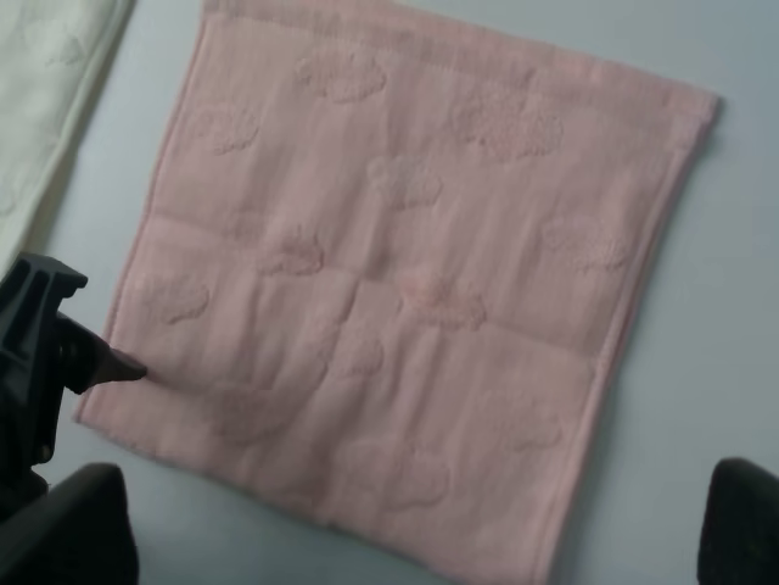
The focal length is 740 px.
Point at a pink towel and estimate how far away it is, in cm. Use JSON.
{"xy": [402, 306], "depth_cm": 36.3}
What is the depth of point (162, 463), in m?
0.382
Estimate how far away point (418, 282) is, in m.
0.361
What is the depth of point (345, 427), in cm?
36.5
